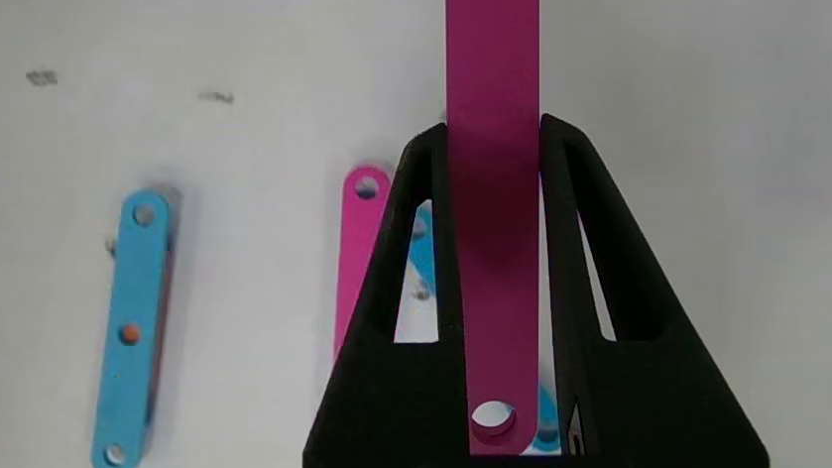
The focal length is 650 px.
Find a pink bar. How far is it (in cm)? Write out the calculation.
Location: (361, 209)
Edge pixels: (334, 347), (370, 167)
Size in pixels = √((370 − 334)² + (347 − 167)²) = 184 px
Real size ≈ 7.5 cm
Distance = focal length × real size ÷ size in pixels = 650 × 7.5 ÷ 184 = 26.5 cm
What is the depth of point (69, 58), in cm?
28.0
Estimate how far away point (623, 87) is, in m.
0.28
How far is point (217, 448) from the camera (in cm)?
27.3
